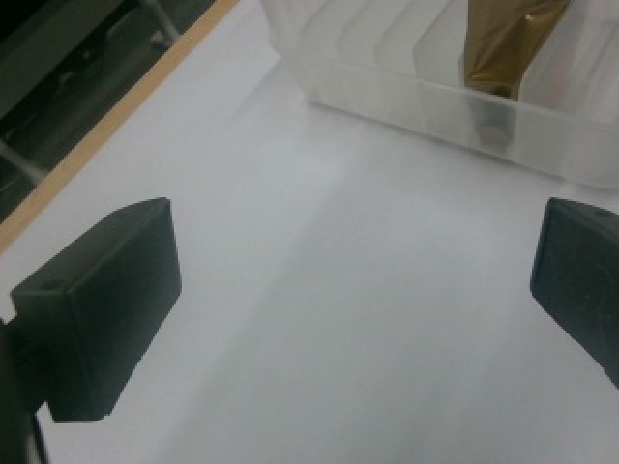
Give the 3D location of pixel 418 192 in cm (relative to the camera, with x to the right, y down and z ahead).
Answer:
(6.2, -2.3, 23.7)

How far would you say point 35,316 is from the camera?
0.064m

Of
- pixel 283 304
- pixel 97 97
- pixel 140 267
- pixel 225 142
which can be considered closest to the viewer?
pixel 140 267

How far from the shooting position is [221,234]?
0.267m

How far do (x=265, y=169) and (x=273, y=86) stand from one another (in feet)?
0.283

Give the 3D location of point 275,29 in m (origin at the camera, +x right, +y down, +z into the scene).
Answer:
(-0.022, -0.130, 0.270)

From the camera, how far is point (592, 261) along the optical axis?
0.254ft

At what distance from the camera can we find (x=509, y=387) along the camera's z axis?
6.76 inches

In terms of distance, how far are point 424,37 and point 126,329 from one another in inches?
7.71

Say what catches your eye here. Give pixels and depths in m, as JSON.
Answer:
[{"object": "sheet", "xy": [498, 49], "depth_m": 0.169}]

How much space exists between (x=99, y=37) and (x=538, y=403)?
2.222 m

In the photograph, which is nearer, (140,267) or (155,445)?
(140,267)

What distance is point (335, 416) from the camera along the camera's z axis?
0.189m

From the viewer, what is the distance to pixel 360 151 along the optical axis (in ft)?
0.872

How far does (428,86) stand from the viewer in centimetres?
20.6

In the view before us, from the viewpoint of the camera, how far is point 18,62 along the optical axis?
138.1 cm

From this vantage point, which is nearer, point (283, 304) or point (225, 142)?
point (283, 304)

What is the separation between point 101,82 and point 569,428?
2006 millimetres
